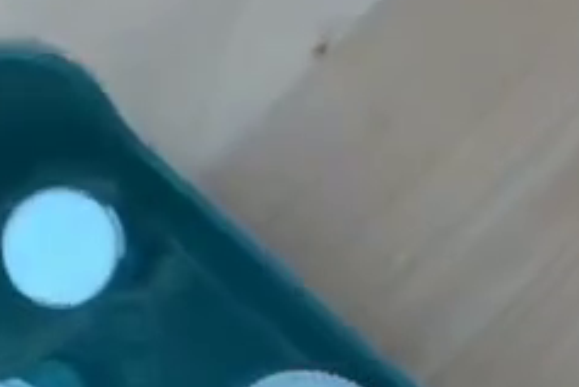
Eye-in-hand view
Q1. Find the true width of the round white cap @ <62, 239>.
A1. Something like 2.6 cm.

Q2. Please tell me the depth of the round white cap @ <62, 239> as seen from the camera.
A2. I'd estimate 17.8 cm.

